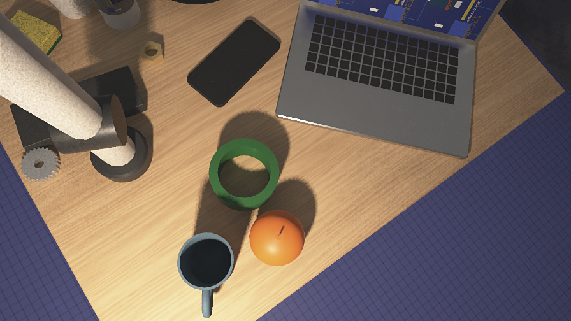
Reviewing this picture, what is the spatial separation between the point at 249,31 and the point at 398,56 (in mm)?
263

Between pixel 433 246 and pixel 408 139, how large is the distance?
85.5 cm

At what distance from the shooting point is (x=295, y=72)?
2.120 ft

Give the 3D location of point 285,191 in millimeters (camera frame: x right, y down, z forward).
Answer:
(1, 48, 603)

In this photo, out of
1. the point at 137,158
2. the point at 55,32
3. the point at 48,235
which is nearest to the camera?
the point at 137,158

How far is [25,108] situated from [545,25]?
1796mm

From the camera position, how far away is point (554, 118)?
1.545 meters

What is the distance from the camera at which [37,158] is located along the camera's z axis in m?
0.564

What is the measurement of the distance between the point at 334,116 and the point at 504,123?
1.006 ft

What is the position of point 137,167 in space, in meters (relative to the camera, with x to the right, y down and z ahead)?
(-0.213, 0.010, 0.555)

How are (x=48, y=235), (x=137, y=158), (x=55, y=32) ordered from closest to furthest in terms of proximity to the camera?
1. (x=137, y=158)
2. (x=55, y=32)
3. (x=48, y=235)

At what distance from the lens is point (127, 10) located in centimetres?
61.1

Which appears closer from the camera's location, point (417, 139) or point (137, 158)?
point (137, 158)

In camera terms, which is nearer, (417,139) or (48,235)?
(417,139)

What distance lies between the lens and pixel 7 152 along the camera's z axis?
1.885 feet

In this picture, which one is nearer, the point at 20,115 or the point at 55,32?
the point at 20,115

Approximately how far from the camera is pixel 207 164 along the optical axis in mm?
602

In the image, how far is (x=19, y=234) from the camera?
122.5 centimetres

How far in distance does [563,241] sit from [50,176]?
1.625m

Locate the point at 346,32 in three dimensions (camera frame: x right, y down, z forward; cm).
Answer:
(10.7, -22.4, 67.6)

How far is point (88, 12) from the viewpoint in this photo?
646 mm

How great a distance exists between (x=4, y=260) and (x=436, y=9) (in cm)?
137.7

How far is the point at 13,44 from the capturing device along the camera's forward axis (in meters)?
0.258
